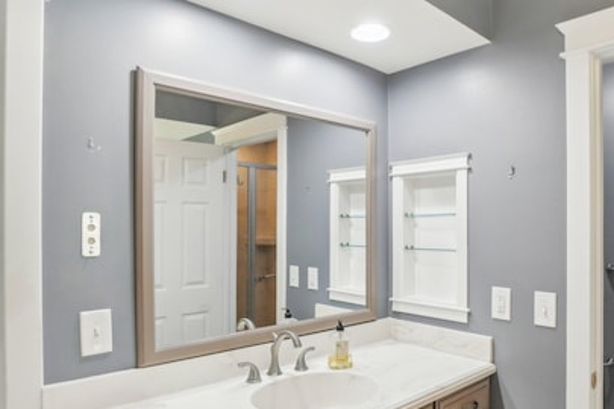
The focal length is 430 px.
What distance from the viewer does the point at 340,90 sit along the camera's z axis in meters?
2.03

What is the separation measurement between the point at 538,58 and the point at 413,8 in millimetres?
548

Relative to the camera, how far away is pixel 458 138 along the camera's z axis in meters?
1.89

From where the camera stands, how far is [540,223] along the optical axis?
1579 mm

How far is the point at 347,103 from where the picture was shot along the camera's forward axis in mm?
2061

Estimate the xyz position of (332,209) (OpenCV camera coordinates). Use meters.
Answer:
(0.13, 0.03, 2.05)

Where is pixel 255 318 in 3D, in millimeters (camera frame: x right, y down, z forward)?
(-194, 456, 1720)

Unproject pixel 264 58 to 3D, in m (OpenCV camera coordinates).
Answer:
(-0.15, -0.58, 1.77)

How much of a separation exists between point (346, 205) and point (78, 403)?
1.29 m

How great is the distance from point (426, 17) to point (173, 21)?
906mm

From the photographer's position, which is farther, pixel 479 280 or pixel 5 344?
pixel 479 280

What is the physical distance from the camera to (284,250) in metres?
1.90

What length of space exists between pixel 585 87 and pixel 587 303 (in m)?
0.78

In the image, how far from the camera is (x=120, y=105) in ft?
4.74

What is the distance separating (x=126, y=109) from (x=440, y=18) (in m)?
1.16

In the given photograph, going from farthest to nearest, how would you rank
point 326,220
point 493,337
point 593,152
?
point 326,220, point 493,337, point 593,152

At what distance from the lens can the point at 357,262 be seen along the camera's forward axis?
81.7 inches

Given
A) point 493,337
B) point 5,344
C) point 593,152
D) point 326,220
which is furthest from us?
point 326,220

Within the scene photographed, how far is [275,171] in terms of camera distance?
1.87m

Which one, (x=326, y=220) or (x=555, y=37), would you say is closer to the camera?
(x=555, y=37)

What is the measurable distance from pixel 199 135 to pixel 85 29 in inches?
17.4

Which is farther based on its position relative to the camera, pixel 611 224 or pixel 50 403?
pixel 611 224

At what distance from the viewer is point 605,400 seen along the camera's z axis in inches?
92.1
